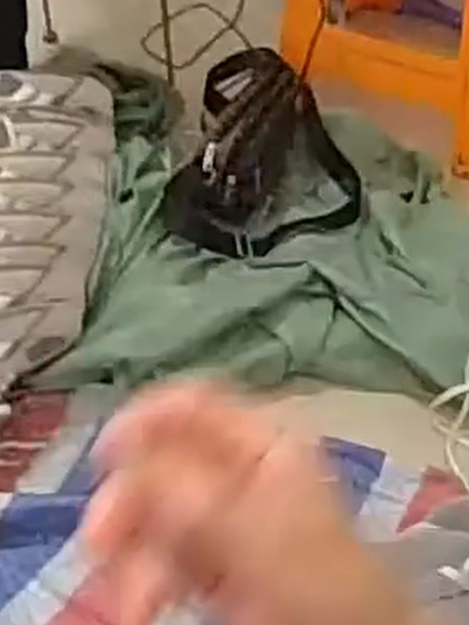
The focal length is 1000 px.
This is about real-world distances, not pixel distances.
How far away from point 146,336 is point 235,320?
3.77 inches

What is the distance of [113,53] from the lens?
165.0 cm

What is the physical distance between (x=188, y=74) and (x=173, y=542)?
1.196 meters

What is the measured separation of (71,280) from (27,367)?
109 mm

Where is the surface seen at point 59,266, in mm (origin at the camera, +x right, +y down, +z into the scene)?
(-189, -50, 1116)

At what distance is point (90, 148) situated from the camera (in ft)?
4.075

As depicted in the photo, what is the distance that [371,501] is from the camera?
3.299 feet

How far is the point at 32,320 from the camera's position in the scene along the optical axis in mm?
1059

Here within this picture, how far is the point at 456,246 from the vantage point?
3.867 feet

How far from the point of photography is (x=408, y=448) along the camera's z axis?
1052mm

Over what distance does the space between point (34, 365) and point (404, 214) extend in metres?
0.476

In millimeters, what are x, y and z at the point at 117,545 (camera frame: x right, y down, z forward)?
(-36, 73, 318)

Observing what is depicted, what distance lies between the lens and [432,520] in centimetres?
92.9

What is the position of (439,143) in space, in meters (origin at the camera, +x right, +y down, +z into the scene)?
(0.280, -0.230, 1.345)

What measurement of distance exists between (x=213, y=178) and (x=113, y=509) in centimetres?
92.6

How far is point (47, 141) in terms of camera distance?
121.5cm

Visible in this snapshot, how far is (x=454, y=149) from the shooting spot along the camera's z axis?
1346 mm

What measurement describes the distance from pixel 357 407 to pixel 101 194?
1.275 feet
